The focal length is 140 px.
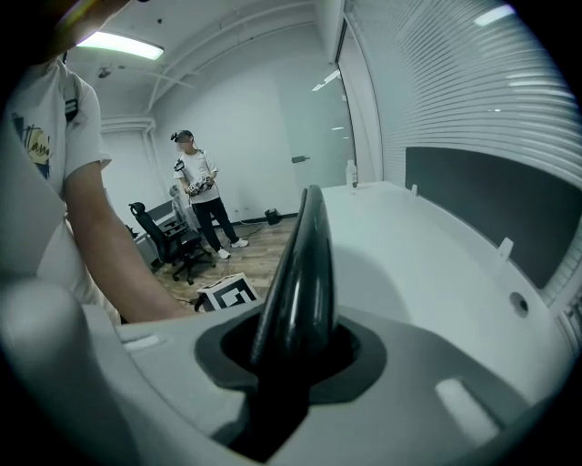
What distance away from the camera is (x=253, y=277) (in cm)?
140.1

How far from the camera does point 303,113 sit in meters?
1.604

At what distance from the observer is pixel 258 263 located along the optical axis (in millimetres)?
1598

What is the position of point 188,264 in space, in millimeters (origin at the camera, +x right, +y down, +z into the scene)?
(-1458, 439, 1631)

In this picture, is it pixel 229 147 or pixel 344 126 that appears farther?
pixel 229 147

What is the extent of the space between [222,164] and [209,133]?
62.6cm

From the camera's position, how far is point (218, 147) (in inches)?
79.70

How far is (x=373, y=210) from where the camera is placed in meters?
0.508

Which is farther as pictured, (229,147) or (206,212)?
(229,147)

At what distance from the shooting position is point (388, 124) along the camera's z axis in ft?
2.160

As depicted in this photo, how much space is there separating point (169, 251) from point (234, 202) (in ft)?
4.907

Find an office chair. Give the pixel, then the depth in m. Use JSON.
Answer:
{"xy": [167, 241], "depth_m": 1.363}

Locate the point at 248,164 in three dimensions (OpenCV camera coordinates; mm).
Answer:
(-748, -1167, 2130)

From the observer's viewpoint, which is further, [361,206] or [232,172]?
[232,172]

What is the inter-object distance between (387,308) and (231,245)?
2167mm

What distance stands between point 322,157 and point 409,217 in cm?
183.0

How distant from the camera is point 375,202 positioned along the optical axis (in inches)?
22.57

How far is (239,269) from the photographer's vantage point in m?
1.554
